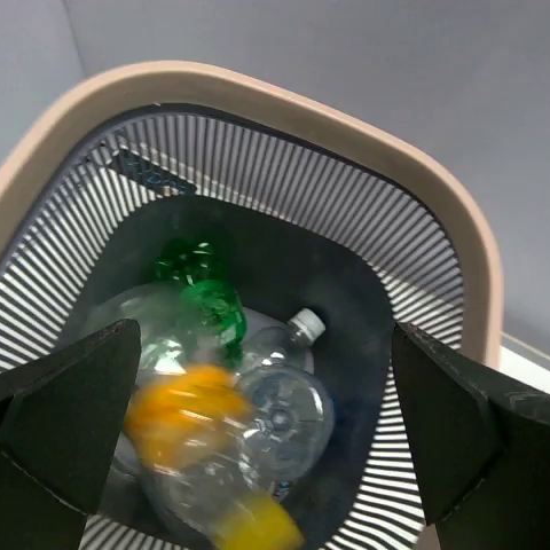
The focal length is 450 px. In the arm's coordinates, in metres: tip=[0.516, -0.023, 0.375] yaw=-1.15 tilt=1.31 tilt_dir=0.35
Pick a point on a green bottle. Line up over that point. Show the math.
Green bottle: at (193, 264)
Spot straight below the gripper: (215, 404)
Gap right in the image ≈ -0.023 m
Gap up in the image ≈ 0.121 m
Image right, in the arm's axes = (cos(yaw), sin(yaw)) = (cos(-1.15), sin(-1.15)) = (0.408, -0.913)
Image up, in the arm's axes = (-sin(yaw), cos(yaw)) = (0.913, 0.408)
Move = gap right · image right + gap up · image up = -0.023 · (0.408, -0.913) + 0.121 · (0.913, 0.408) = (0.101, 0.070) m
Goal = tip + move = (0.516, -0.023) + (0.101, 0.070) = (0.617, 0.047) m
Distance to move = √(0.101² + 0.070²) = 0.123 m
Lined up to begin with (within 0.02 m)? 0.123 ≥ 0.02, so no
